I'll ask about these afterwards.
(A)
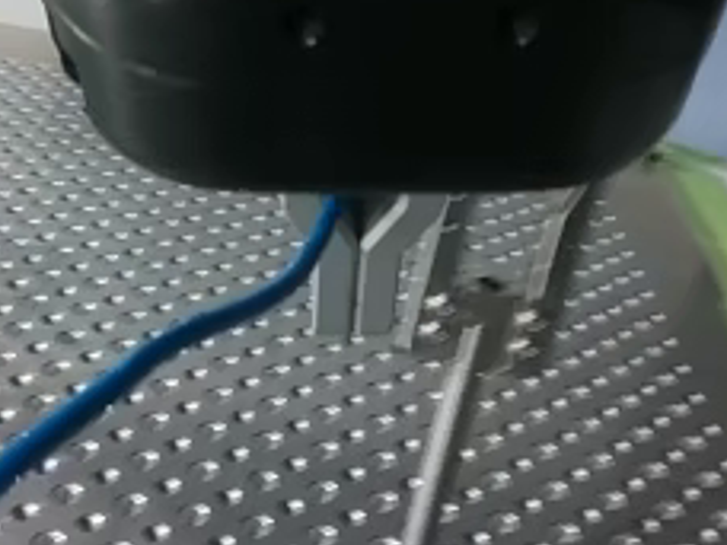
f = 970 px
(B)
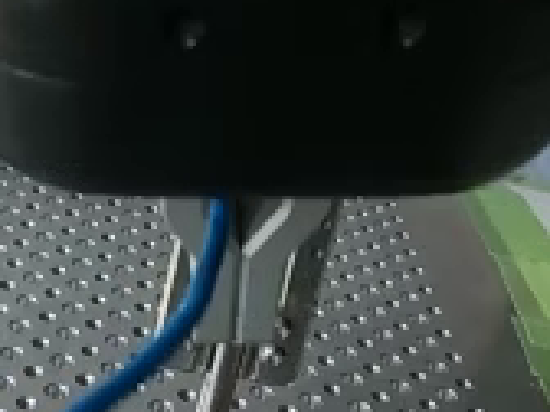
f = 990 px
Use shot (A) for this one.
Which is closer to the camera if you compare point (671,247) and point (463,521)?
Point (463,521)
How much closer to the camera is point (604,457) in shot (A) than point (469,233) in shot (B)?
0.217 m
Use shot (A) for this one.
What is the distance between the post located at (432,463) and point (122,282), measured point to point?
0.211 m
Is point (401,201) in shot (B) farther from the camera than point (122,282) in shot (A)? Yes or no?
Yes
